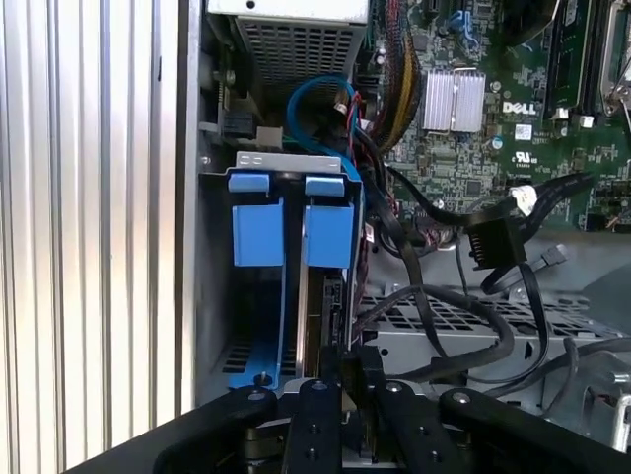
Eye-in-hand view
Q: Answer this for the image: the surface at (70, 407) closer to the camera than the disk at (327, 238)? True or false?
A: False.
Q: How far into the scene is the surface at (28, 229), counting from the camera? Measure in centimeters.
A: 31.9 cm.
Q: Where along the depth axis is the surface at (85, 350), counting from the camera? Measure in centimeters.
A: 33.3 cm.
Q: Depth of the surface at (61, 174) from the viewer? Measure in centimeters.
A: 31.6 cm.
Q: Please tell me the depth of the surface at (612, 234) as seen from the camera. Measure in centimeters.
A: 32.0 cm.
Q: What depth would a depth sensor at the camera report for the surface at (172, 110)? Measure in centimeters.
A: 31.5 cm.
